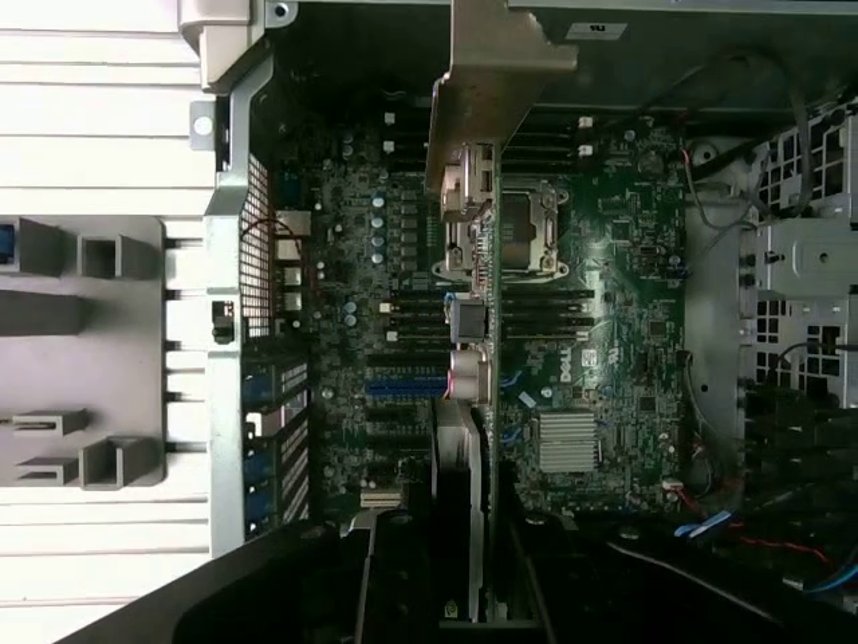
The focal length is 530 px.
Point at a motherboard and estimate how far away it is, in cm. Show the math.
Location: (582, 244)
Opposite edges: (290, 327), (681, 318)
Size in pixels = √((681 - 290)² + (327 - 318)²) = 391 px
Real size ≈ 29.5 cm
Depth = focal length · real size / size in pixels = 530 · 29.5 / 391 = 40.0 cm
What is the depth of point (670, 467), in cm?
40.5
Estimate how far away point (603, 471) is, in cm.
40.3
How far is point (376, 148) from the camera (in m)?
0.39
